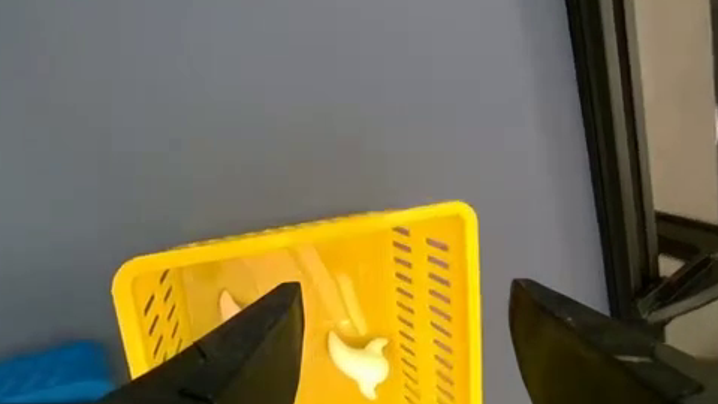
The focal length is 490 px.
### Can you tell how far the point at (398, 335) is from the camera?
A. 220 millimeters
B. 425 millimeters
A

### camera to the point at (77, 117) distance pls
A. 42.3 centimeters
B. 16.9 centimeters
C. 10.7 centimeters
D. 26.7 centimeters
B

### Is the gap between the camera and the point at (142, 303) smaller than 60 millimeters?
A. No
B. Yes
A

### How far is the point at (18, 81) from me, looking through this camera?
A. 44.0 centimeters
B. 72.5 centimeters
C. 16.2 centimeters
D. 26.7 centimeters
C

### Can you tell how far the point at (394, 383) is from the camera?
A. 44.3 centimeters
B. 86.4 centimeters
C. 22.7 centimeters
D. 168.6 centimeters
C

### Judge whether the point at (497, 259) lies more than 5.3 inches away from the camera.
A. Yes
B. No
A

